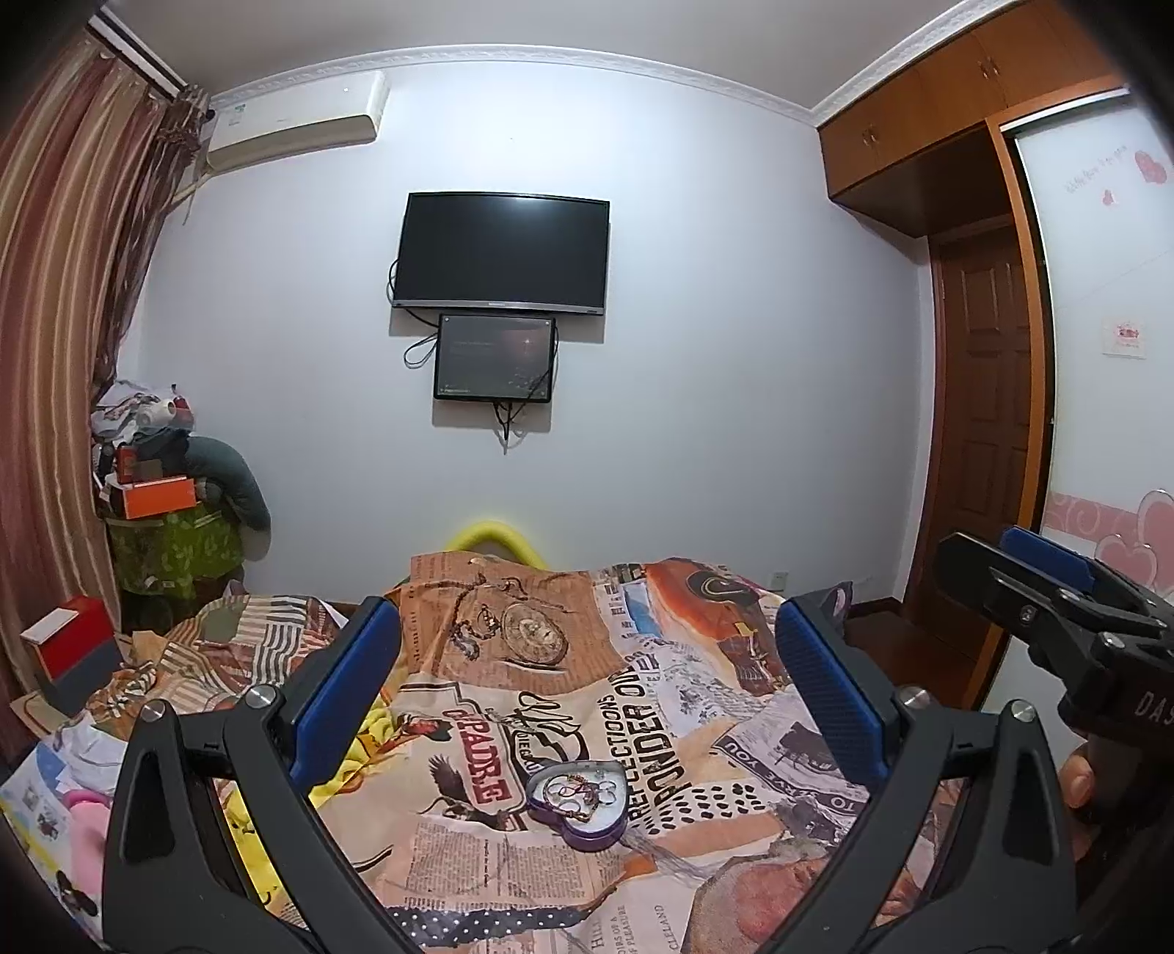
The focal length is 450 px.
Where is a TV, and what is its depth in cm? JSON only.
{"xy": [503, 253], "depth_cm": 138.3}
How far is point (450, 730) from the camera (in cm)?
43.4
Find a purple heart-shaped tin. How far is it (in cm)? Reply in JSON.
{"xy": [579, 803], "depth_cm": 33.7}
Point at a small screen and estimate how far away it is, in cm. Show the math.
Position in the image: (493, 358)
Opposite edges: (493, 404), (497, 315)
Apparent size = sqrt((497 - 493)^2 + (404 - 315)^2) = 89 px
True size ≈ 30.0 cm
Depth = focal length * true size / apparent size = 450 * 30.0 / 89 = 151.7 cm
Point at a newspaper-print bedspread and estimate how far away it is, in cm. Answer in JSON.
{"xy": [660, 704], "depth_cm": 52.5}
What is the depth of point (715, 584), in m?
0.934
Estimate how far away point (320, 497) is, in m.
1.462
